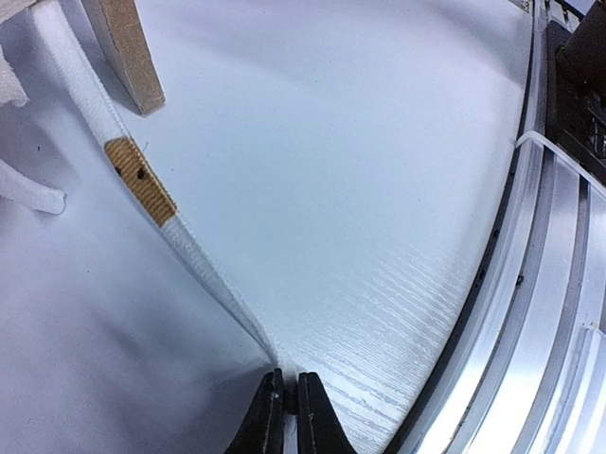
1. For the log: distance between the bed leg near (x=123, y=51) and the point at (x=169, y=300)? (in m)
About 0.096 m.
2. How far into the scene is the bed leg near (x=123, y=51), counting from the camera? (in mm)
Approximately 100 mm.
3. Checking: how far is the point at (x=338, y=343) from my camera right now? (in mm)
Looks like 104 mm.
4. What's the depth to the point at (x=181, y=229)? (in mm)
Close to 117 mm.
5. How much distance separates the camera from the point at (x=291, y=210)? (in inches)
Somewhere near 4.9 in.
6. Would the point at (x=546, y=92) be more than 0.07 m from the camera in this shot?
Yes.
